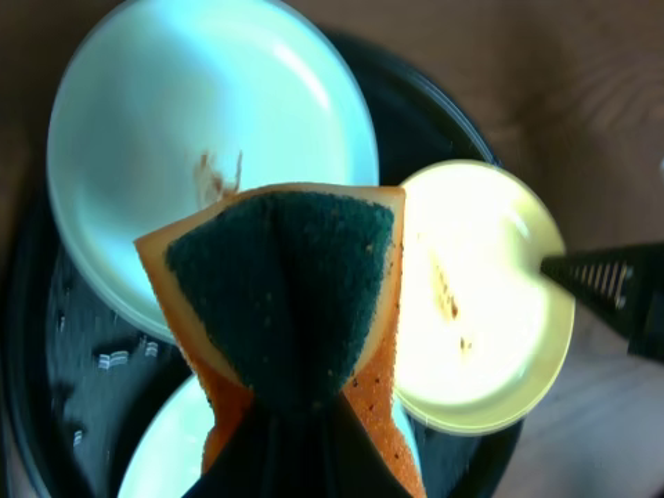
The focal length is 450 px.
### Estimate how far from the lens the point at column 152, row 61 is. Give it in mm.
222 mm

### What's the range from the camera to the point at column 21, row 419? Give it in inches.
8 in

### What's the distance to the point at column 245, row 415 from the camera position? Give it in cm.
8 cm

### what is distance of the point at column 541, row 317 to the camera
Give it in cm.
37 cm

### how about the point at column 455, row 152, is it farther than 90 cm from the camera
no

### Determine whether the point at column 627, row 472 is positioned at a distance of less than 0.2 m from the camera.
no

